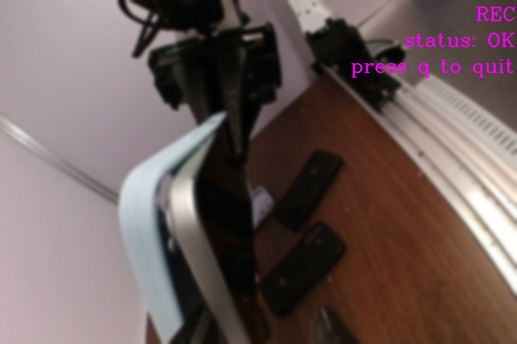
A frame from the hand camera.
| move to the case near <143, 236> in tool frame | left: 3.3 centimetres, up: 3.9 centimetres, back: 0.4 centimetres |
